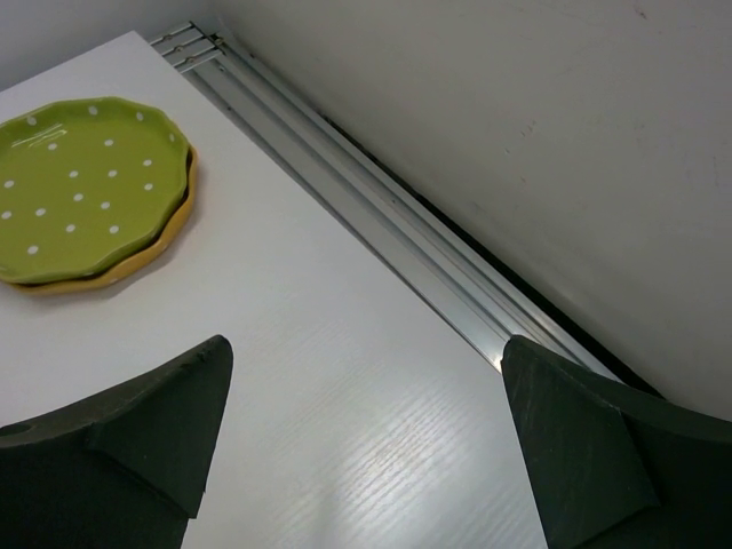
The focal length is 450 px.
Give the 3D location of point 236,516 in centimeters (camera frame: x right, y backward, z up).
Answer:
(-8.1, -26.6, -14.3)

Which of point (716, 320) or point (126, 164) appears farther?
point (126, 164)

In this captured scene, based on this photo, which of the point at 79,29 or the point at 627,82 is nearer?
the point at 627,82

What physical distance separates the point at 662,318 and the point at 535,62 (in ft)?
0.601

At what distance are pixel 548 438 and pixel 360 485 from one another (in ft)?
0.624

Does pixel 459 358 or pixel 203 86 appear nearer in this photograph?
pixel 459 358

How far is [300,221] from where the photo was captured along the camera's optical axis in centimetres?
37.3

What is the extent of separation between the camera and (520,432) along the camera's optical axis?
130mm

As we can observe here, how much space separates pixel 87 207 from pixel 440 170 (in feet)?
0.957

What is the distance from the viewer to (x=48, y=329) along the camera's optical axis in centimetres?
33.3

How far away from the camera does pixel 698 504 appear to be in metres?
0.061

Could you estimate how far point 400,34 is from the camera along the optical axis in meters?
0.322

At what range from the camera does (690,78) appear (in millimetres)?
194

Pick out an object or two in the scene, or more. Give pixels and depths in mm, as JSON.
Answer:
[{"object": "aluminium rail", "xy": [378, 212], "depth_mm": 390}]

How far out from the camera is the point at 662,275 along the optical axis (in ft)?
0.892

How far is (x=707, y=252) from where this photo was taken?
239 millimetres

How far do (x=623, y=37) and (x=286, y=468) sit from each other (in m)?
0.294

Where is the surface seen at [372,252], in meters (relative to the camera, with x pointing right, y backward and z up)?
(0.001, -0.368, 0.021)
